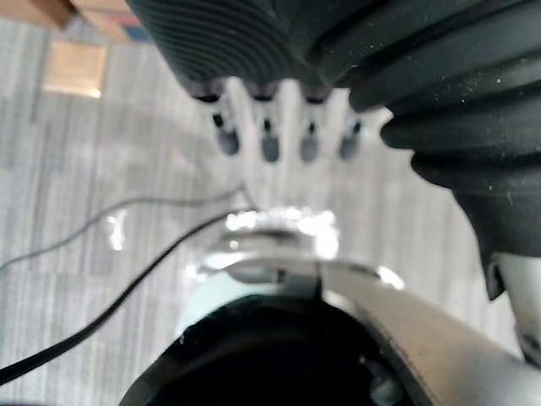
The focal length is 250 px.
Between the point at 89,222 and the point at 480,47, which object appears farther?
the point at 89,222

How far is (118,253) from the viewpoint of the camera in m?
0.560

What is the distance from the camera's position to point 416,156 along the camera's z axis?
0.291 feet

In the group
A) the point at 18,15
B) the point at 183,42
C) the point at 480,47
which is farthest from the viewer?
the point at 18,15

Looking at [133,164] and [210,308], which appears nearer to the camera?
[210,308]

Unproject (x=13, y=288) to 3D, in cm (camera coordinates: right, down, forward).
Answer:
(-56.0, 16.5, 53.8)

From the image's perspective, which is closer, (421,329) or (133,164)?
(421,329)

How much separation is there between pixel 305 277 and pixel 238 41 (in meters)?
0.112

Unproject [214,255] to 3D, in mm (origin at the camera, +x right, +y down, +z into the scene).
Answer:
(-142, 99, 570)

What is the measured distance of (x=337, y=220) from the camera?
596 mm

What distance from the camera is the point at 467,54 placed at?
48 mm

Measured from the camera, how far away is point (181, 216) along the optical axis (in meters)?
0.569

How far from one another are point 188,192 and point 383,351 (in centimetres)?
54.8

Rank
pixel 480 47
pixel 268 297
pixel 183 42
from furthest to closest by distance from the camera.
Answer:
pixel 268 297, pixel 183 42, pixel 480 47

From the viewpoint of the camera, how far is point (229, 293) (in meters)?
0.135

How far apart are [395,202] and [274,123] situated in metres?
0.546

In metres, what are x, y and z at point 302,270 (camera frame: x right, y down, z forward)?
(0.015, 0.037, 0.158)

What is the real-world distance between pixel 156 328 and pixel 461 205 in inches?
25.05

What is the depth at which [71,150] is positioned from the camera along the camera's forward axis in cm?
55.9

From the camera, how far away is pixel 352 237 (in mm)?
599

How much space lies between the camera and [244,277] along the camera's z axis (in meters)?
0.144

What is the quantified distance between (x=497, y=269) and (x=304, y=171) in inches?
19.72

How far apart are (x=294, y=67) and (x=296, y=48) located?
0.67 inches
